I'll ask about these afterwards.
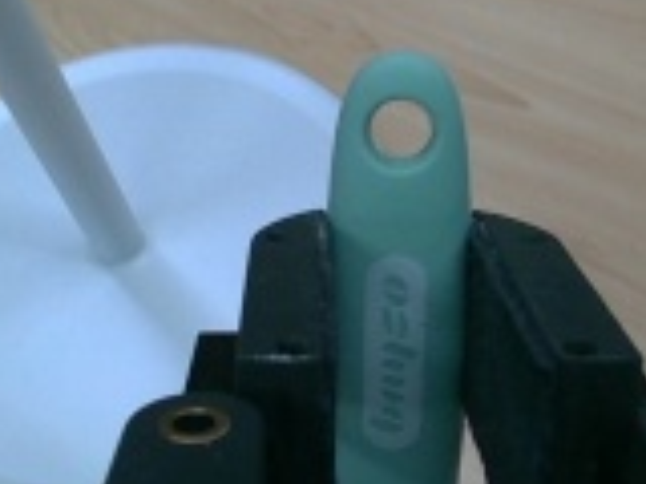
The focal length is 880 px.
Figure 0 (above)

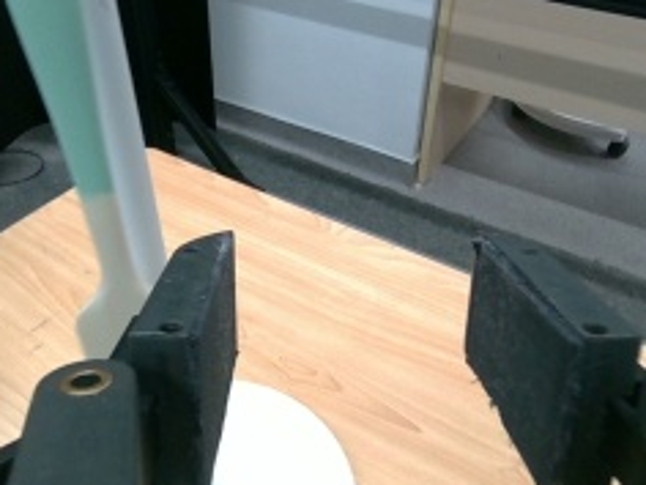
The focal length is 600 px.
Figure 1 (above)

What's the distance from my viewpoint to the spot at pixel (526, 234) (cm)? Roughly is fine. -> 159
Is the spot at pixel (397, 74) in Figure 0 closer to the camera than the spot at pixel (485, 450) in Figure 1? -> Yes
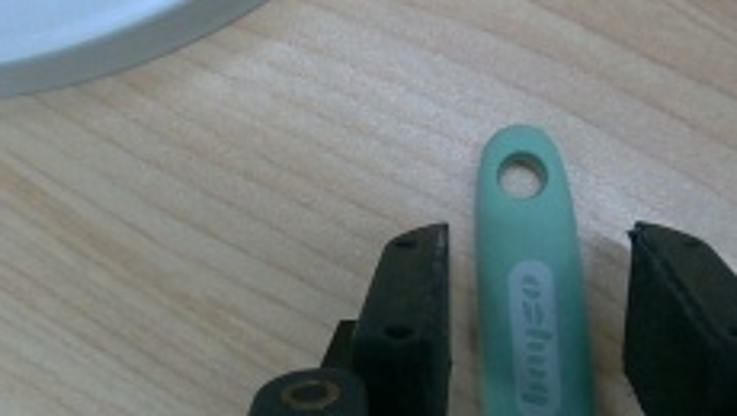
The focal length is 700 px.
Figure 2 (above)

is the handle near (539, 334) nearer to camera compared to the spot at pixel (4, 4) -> Yes
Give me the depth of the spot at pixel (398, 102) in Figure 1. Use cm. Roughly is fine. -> 162
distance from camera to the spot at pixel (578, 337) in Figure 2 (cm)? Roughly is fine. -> 10
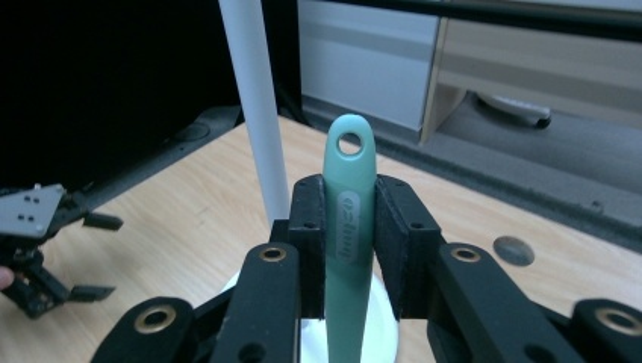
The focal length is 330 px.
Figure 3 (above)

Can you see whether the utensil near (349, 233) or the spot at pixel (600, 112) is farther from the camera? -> spot at pixel (600, 112)
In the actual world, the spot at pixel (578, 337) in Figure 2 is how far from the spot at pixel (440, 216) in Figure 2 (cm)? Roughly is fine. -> 3
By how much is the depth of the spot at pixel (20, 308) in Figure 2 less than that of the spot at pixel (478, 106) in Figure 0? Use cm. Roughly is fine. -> 23
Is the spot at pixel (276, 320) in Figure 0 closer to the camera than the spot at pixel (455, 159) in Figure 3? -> Yes
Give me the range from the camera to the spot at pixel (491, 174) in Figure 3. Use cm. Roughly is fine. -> 145
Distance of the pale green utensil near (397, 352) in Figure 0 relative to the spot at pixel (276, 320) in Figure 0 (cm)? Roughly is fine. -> 3
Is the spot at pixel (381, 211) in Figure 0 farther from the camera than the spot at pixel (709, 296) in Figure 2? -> Yes
